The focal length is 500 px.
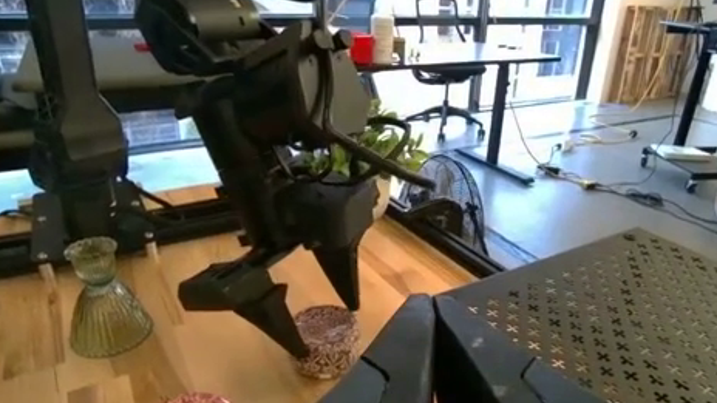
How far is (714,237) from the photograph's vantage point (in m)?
2.552

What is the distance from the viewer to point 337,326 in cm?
41.7

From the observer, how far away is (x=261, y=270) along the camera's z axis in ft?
1.166

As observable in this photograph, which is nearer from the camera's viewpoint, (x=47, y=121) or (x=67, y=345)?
(x=67, y=345)

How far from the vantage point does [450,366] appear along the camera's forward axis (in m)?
0.081

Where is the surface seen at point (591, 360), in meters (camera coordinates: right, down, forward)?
(0.116, 0.079, 0.237)

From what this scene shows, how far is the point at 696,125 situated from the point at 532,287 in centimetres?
468.9

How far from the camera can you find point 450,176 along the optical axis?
1855mm

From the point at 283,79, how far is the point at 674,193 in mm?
3473

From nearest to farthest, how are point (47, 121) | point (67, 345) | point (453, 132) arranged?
point (67, 345), point (47, 121), point (453, 132)

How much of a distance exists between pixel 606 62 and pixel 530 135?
5.951 feet

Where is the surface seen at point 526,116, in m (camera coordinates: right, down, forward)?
(1.578, -0.796, 4.642)

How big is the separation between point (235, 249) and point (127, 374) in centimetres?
21.9

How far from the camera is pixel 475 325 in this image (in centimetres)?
8.5

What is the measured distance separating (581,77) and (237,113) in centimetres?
567.8

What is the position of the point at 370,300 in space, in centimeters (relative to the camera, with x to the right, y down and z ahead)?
(1.3, 10.4, 52.1)

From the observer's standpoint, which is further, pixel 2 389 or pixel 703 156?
pixel 703 156

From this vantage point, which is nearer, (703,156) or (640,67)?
(703,156)

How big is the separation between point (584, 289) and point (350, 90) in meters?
0.199

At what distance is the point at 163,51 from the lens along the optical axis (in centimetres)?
34.3

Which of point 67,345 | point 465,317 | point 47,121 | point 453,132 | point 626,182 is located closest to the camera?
point 465,317

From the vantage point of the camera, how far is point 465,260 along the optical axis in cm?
59.0

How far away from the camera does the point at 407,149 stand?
2.147 feet
